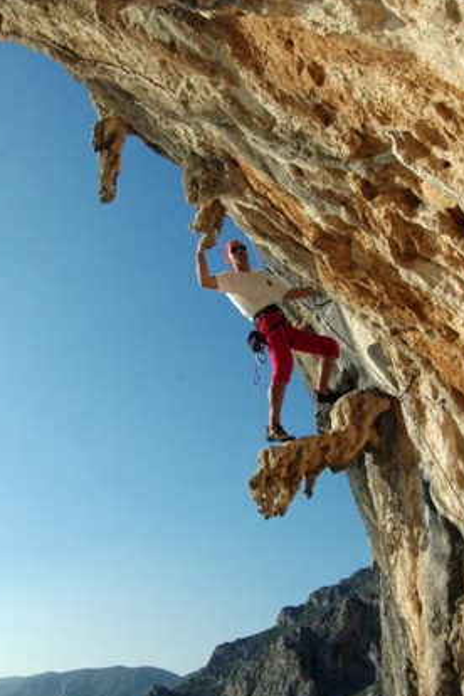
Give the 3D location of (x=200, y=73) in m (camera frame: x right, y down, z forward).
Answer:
(-0.27, -2.40, 6.32)

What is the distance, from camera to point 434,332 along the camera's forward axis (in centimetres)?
720

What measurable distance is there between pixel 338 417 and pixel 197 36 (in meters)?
5.41

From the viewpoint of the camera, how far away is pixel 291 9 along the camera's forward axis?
426 cm

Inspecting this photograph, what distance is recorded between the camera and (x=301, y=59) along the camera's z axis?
5.23m

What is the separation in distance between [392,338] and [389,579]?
3902mm

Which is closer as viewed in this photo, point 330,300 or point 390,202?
point 390,202

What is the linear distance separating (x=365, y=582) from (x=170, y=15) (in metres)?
74.5

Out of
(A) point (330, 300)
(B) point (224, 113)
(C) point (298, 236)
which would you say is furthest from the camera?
(A) point (330, 300)

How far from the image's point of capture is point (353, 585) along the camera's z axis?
247ft

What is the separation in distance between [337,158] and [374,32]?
77.7 inches

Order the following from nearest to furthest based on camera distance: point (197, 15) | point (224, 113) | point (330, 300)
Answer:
point (197, 15) → point (224, 113) → point (330, 300)

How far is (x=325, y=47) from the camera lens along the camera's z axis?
4.87m

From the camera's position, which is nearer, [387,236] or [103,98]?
[387,236]

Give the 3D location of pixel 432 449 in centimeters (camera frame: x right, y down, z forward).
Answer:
(233, 118, 818)

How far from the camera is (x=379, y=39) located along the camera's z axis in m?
4.06

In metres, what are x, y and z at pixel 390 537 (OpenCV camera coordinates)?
(2.17, 2.58, 9.63)

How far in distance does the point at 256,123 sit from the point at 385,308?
2.43 metres

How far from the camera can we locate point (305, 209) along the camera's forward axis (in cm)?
736

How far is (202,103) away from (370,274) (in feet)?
7.82

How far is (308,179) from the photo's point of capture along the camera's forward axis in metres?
6.60

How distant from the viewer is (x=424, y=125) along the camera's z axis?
4629mm

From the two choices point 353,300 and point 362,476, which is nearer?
point 353,300
